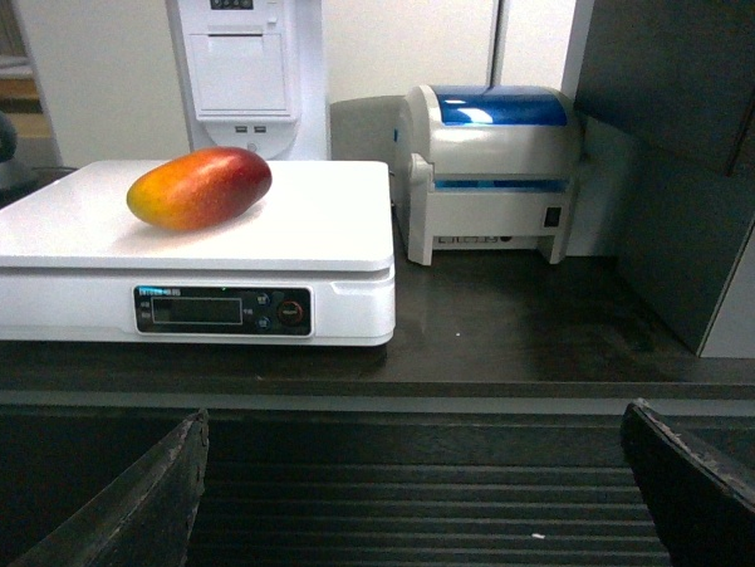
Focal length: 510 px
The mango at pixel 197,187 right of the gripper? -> no
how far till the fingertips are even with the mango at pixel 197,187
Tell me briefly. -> 295 mm ahead.
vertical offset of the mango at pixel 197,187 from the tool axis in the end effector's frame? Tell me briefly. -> The gripper should go 39 mm down.
